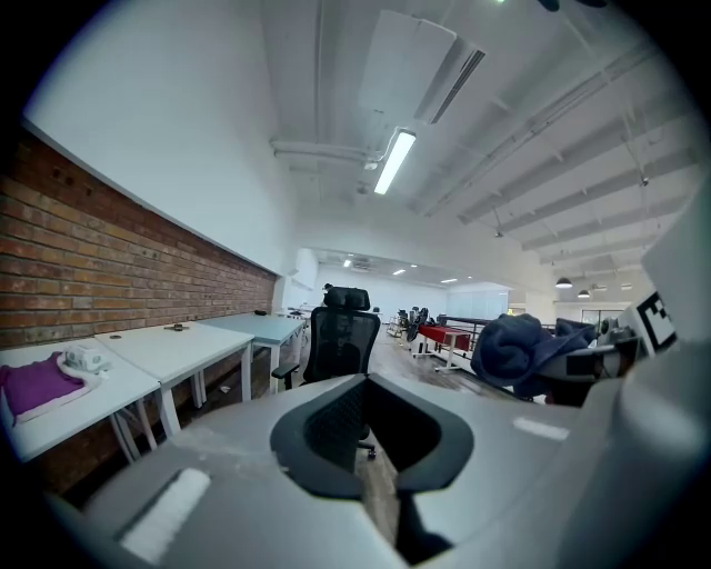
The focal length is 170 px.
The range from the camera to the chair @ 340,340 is 47.2 in.
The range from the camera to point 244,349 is 40.6 in.
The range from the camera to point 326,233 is 130.5 in.
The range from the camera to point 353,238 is 134.1 in.
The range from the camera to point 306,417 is 2.5 in.
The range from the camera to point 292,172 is 90.7 in.
